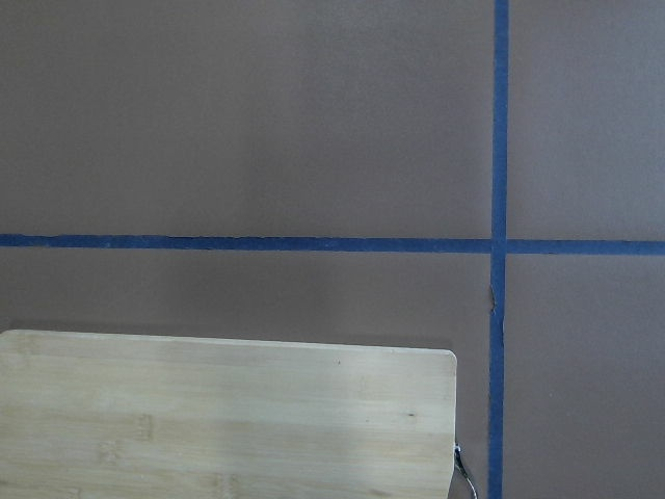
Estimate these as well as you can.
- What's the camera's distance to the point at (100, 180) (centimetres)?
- 36.8cm
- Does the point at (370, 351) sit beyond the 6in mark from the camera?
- yep
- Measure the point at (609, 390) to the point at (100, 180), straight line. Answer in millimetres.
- 406mm
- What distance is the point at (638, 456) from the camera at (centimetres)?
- 33.9cm
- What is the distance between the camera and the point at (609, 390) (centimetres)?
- 34.1cm
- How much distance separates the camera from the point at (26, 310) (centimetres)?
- 36.9cm
